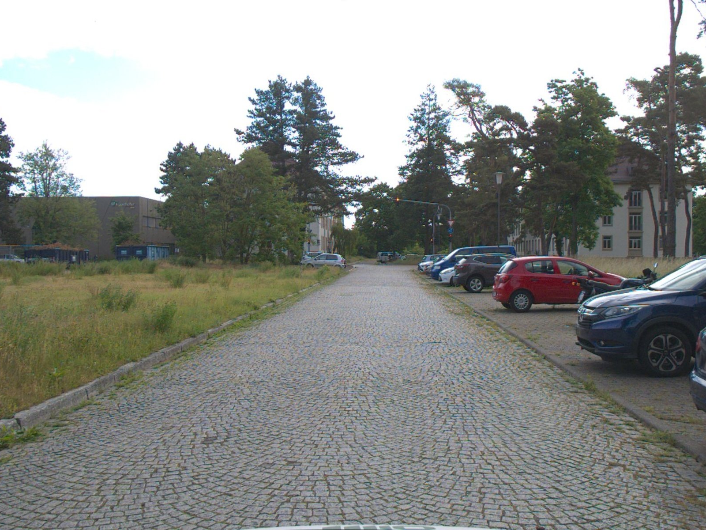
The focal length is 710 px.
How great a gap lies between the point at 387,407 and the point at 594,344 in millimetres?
4237

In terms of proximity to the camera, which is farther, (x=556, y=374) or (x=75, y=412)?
(x=556, y=374)

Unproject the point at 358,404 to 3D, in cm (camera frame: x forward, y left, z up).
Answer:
(734, -5, -137)

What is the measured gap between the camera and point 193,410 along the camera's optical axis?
283 inches

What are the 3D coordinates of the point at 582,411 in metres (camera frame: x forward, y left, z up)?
(7.39, -2.36, -1.44)

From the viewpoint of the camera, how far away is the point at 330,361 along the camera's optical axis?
10.0 metres

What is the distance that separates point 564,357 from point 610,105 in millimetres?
67086

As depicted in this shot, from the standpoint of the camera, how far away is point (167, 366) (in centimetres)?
1020

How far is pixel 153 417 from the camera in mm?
6959

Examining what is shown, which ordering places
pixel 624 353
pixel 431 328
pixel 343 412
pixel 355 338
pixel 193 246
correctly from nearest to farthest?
1. pixel 343 412
2. pixel 624 353
3. pixel 355 338
4. pixel 431 328
5. pixel 193 246

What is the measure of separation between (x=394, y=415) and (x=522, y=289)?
13543 millimetres

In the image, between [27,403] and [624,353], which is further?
[624,353]

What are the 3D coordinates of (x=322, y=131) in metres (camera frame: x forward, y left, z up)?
(78.98, 3.40, 14.11)

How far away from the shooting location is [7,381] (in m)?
7.59

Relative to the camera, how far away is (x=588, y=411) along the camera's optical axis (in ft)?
24.2

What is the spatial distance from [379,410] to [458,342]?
5466mm

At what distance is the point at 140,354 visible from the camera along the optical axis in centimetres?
1039

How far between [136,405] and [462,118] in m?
72.3

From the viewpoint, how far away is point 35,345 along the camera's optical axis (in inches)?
365

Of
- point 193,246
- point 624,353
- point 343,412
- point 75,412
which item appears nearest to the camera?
point 343,412

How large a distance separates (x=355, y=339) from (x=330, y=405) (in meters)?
5.51

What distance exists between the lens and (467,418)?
6904 millimetres

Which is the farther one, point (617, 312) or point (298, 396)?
point (617, 312)
